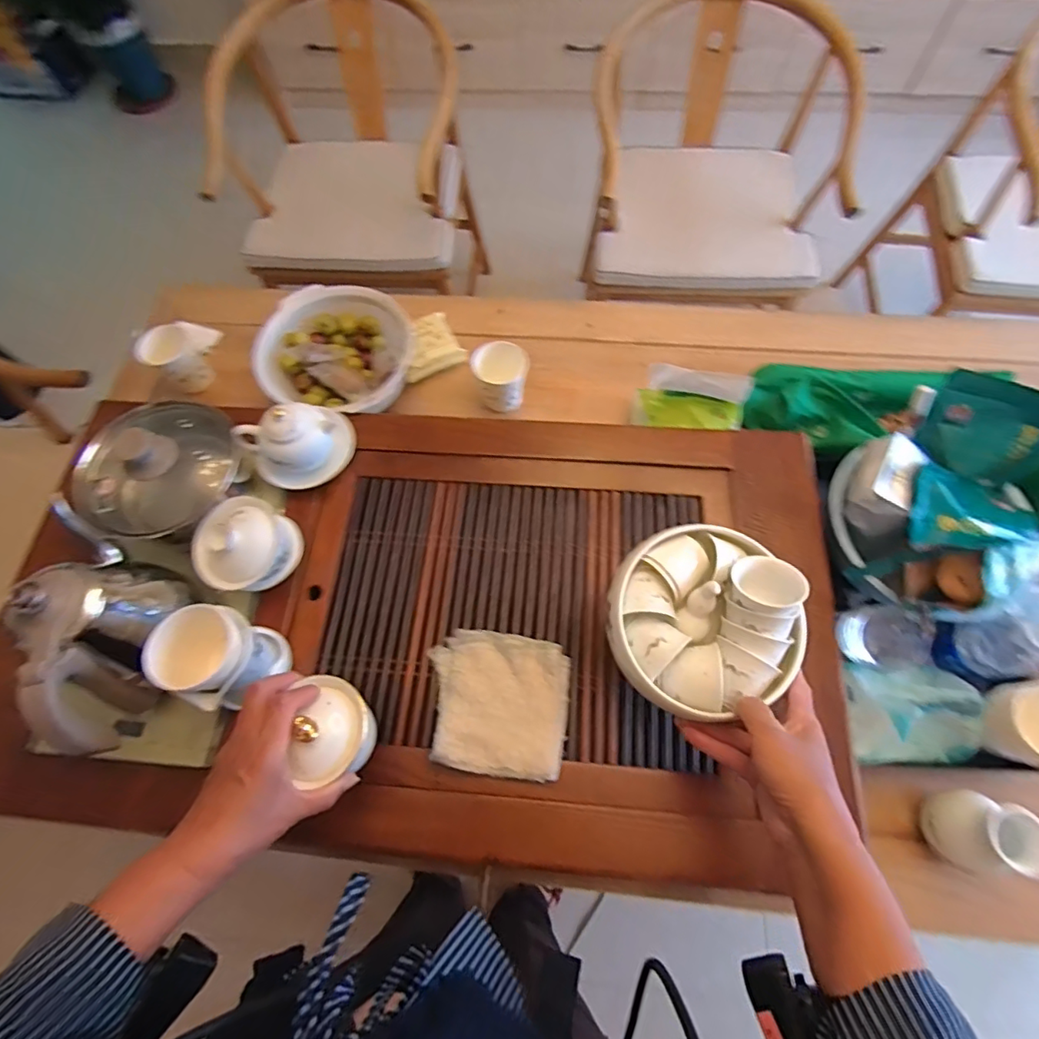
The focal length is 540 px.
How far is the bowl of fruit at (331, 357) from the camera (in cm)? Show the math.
Edges: (251, 349), (412, 349)
Actual span ≈ 22.8 cm
Span in the image = 412 - 251 = 161 px
Depth = focal length × actual span / span in the image = 540 × 22.8 / 161 = 76.5 cm
